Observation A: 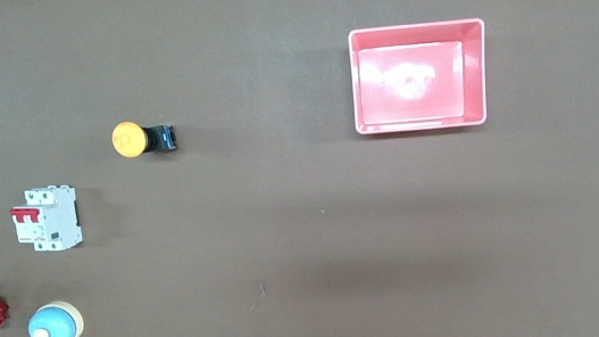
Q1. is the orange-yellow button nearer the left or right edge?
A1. left

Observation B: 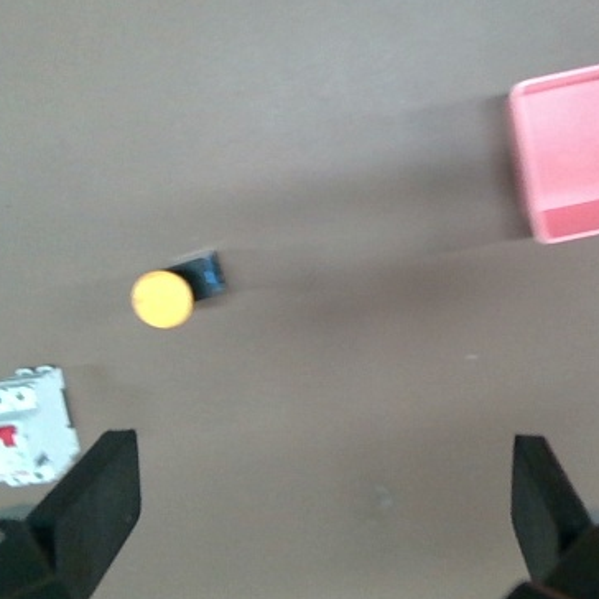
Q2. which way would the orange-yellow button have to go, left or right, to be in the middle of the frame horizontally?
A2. right

